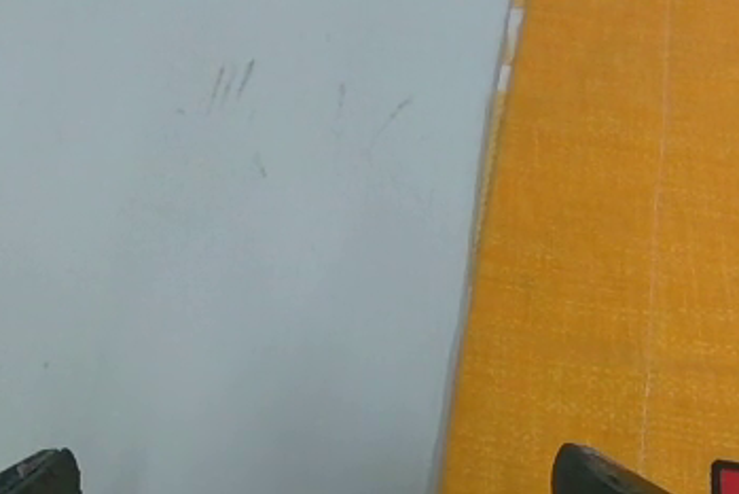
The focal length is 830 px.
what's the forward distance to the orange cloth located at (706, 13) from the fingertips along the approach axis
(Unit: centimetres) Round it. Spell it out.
Eighteen centimetres
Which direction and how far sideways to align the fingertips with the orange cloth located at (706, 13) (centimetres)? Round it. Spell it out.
Right thirteen centimetres
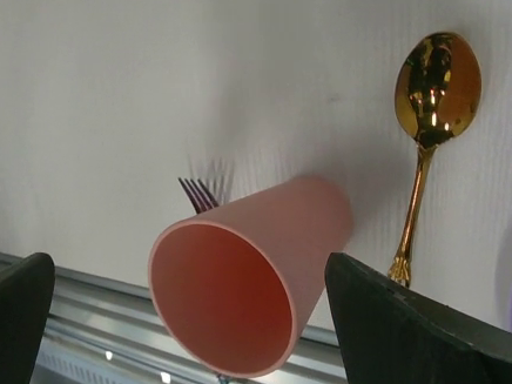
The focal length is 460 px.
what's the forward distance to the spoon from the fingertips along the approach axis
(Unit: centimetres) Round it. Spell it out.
Eleven centimetres
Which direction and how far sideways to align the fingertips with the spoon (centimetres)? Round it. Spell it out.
Right twelve centimetres
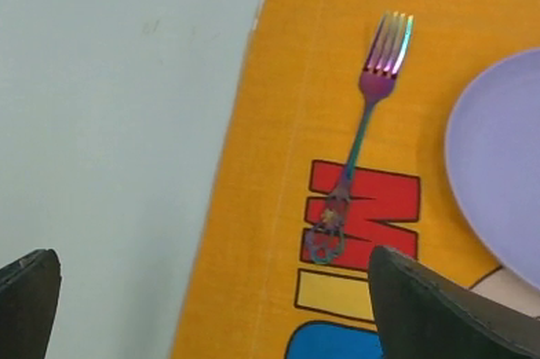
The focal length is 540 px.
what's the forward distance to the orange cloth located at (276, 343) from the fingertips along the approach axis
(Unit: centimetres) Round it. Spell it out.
Six centimetres
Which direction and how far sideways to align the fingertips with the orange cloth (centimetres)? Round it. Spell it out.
Right four centimetres
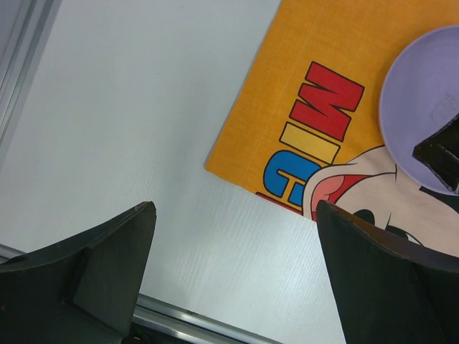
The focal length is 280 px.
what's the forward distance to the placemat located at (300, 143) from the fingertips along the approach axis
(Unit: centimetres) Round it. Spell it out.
Seventeen centimetres
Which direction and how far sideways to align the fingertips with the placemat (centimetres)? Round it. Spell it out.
Right eight centimetres
